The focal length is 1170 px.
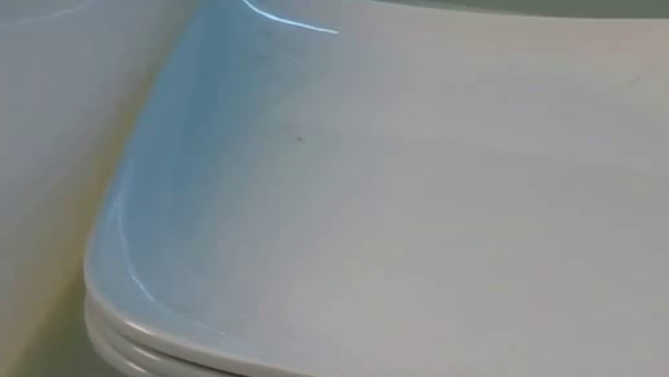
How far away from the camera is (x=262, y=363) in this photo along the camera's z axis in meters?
0.298

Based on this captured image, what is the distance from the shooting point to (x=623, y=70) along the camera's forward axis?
47.4 centimetres

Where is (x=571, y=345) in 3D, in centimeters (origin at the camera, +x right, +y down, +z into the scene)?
(6.8, 4.5, 33.1)

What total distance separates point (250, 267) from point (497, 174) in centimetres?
10.4

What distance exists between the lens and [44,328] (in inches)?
14.75

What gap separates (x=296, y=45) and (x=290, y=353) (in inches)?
7.49

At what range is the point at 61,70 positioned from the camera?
0.378 meters

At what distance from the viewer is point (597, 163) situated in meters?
0.418

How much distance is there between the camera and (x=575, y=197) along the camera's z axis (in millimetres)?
401

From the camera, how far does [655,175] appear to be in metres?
0.412

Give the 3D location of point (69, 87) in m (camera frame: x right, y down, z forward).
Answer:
(-0.082, -0.032, 0.386)

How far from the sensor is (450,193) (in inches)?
15.73

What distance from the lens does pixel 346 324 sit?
0.334 meters

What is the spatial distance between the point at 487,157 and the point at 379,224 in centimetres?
6.1

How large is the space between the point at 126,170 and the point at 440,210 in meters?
0.101

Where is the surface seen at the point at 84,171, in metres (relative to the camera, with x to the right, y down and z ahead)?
(-0.081, -0.006, 0.402)
